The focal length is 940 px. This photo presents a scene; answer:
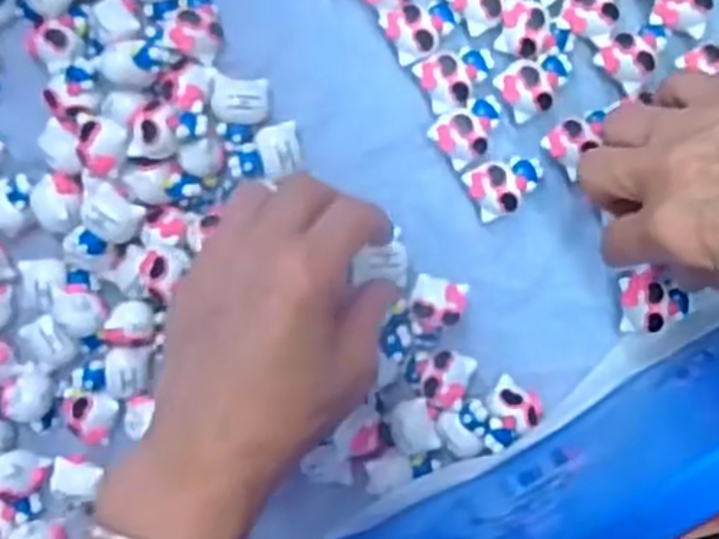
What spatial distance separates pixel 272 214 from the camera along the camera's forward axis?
390mm

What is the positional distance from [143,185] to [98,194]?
2.0 cm

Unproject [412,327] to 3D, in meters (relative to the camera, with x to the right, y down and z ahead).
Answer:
(0.026, 0.026, 0.445)

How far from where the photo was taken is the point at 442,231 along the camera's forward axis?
44.8 cm

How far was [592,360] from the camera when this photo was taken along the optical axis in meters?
0.440

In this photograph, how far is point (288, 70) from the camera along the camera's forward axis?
45.2 cm

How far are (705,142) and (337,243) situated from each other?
14.3 centimetres

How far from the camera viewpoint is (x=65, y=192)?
0.461m

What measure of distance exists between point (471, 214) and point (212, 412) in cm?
16.0

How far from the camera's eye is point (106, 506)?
1.100ft

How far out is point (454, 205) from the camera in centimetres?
44.4

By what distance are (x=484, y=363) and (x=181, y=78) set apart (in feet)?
0.640

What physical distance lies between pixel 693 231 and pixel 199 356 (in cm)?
18.0

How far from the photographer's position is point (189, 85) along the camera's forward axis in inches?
17.55

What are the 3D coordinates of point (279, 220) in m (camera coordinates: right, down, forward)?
(-0.031, -0.020, 0.386)

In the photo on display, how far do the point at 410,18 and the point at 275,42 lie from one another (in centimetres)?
7.2

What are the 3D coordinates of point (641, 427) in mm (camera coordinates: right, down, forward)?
(124, 69, 405)

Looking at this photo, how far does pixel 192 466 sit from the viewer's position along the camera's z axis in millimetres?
336
